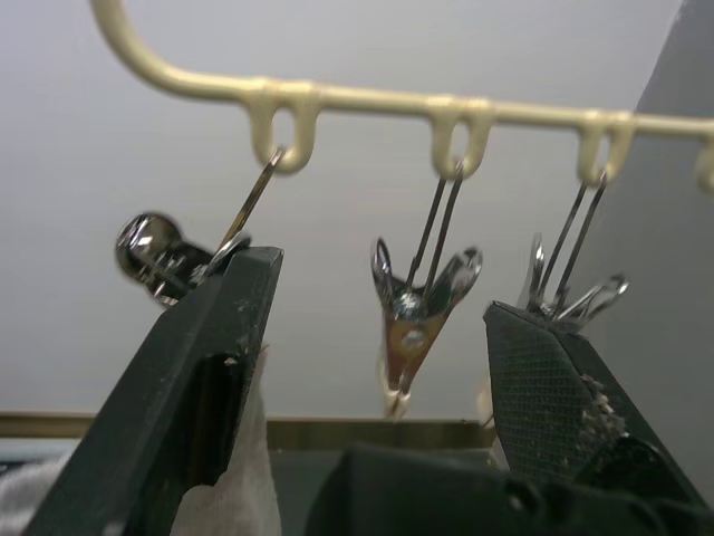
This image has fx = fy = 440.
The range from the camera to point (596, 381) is 3 in.
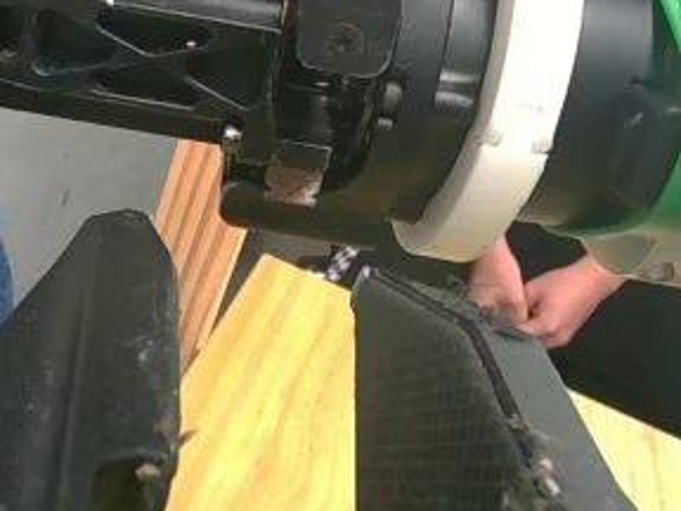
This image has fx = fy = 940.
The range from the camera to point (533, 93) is 5 in.
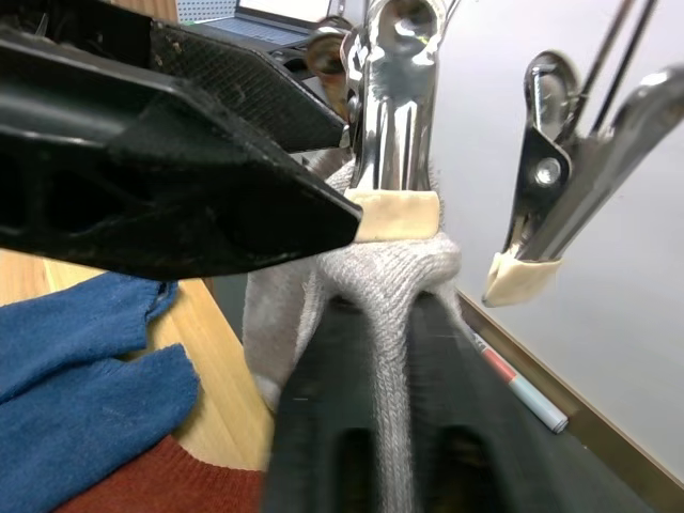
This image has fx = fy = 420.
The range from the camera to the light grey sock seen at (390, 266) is 3 in.
